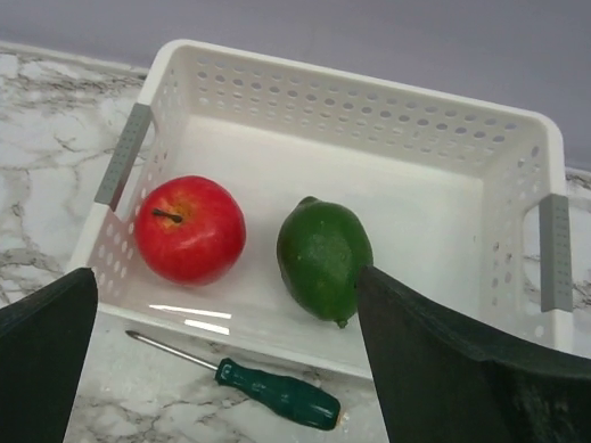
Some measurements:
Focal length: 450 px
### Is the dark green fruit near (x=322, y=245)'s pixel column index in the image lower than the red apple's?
no

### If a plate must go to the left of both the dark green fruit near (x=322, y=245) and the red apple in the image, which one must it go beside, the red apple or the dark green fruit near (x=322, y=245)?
the red apple

